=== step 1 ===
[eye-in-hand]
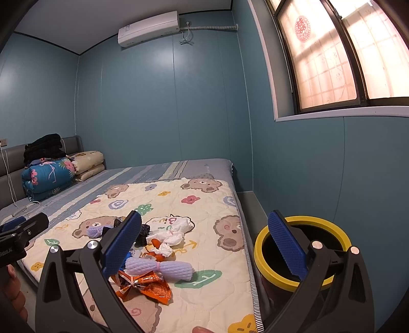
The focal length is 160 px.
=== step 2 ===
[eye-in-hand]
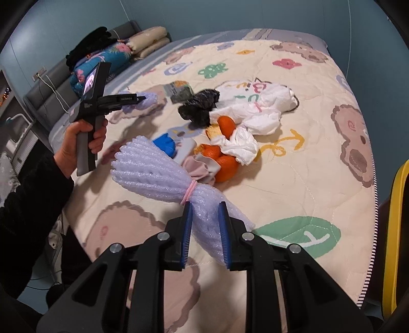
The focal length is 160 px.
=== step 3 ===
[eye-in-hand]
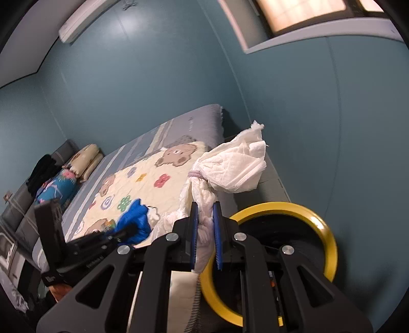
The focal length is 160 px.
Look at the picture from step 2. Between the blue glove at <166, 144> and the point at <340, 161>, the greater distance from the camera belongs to the blue glove at <166, 144>.
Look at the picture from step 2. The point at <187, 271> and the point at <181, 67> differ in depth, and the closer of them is the point at <187, 271>.
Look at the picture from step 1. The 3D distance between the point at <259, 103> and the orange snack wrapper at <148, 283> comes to 1.50 meters.
